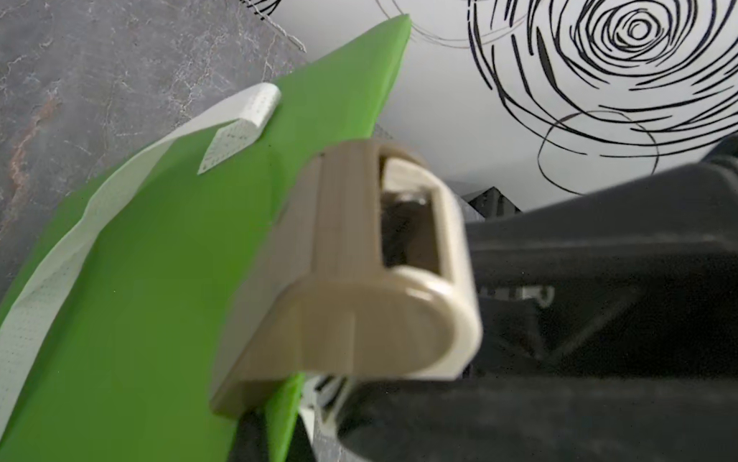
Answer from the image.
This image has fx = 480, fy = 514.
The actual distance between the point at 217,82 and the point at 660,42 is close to forty-five centimetres.
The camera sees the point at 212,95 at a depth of forty-five centimetres.
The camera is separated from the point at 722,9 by fifty-one centimetres.
